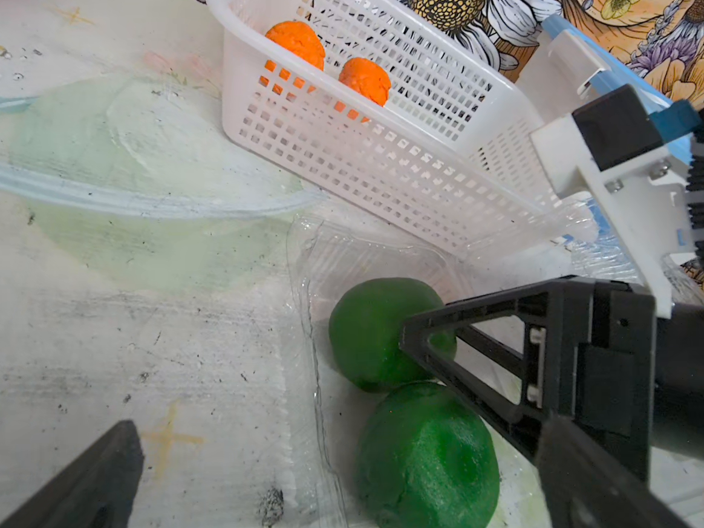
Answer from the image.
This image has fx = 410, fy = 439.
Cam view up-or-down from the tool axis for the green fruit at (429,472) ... down
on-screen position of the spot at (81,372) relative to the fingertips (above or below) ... above
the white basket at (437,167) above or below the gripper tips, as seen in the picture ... above
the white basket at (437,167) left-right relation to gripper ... right
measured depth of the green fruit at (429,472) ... 19.0 cm
